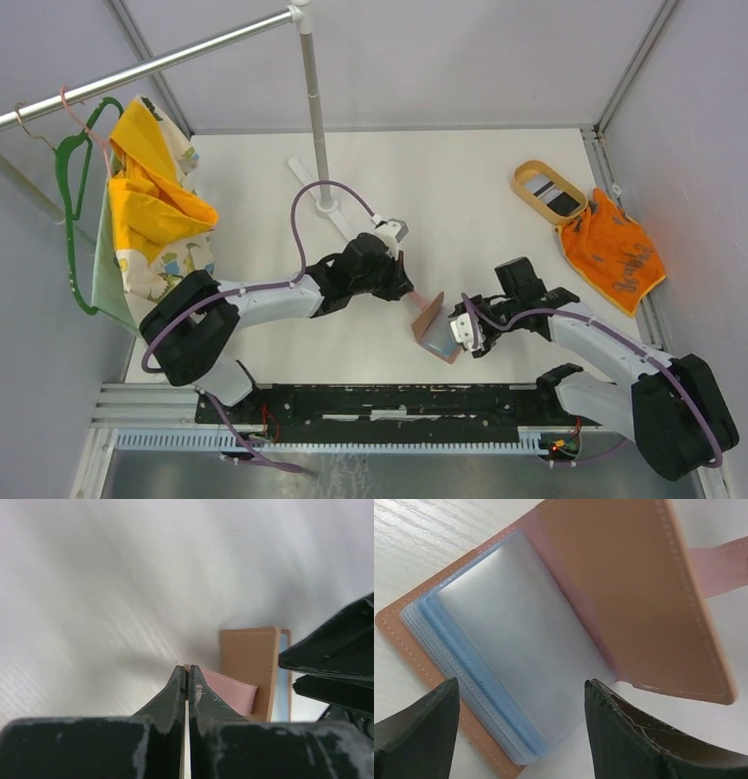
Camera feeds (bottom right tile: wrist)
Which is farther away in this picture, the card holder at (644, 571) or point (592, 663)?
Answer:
Point (592, 663)
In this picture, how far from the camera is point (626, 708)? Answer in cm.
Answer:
11.0 cm
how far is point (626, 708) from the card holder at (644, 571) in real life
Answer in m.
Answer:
0.056 m
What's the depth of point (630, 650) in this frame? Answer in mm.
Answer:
170 mm
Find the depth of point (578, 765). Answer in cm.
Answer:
19.8 cm
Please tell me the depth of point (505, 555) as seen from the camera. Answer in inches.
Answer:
6.2 in
